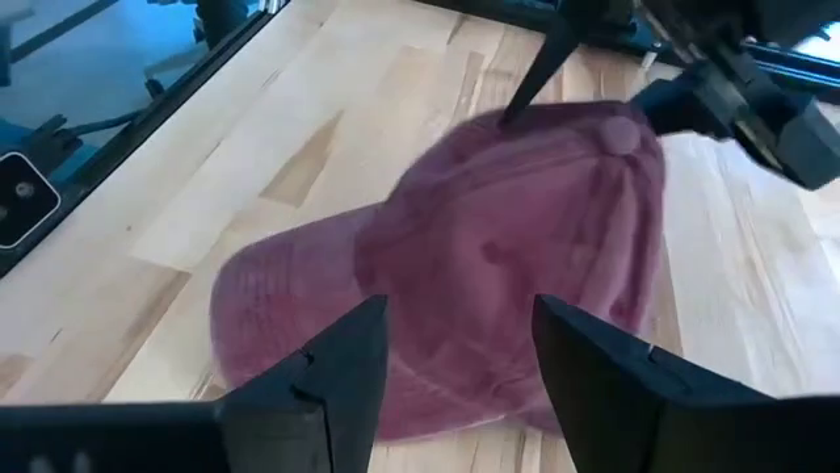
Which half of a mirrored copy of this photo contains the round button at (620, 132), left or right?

left

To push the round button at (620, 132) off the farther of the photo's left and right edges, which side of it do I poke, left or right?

right

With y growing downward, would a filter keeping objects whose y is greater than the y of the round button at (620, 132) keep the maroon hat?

yes

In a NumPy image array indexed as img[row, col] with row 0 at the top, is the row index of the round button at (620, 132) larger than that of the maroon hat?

no

